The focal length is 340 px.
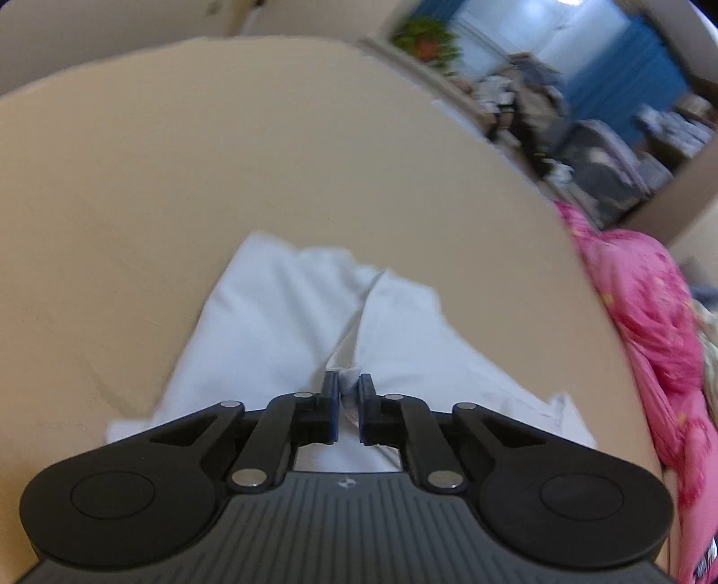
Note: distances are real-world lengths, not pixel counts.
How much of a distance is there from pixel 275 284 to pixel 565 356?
17.62 inches

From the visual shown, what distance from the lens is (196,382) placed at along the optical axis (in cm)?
14.9

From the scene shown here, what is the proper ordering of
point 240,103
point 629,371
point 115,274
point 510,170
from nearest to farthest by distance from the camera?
1. point 115,274
2. point 240,103
3. point 629,371
4. point 510,170

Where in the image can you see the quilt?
(650,324)

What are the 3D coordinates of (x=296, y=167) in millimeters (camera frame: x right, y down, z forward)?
(-53, -133, 316)

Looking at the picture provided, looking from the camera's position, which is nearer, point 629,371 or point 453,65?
point 629,371

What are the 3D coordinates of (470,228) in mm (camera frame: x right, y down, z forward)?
(180, -106, 465)

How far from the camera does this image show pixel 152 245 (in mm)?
186

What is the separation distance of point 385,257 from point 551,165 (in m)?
1.77

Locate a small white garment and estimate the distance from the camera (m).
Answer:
(278,324), 0.187 m

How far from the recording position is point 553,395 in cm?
34.5

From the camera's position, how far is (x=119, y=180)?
195mm

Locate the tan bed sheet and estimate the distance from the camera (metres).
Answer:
(224, 157), 0.268 metres

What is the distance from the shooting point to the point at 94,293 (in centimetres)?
14.9

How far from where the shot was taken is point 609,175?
141.5 cm

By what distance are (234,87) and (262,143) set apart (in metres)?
0.14

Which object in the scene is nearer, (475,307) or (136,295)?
(136,295)

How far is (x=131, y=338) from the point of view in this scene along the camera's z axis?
5.89 inches

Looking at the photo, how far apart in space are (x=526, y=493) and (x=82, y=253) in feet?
0.76

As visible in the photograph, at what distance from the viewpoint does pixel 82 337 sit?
13.3 centimetres
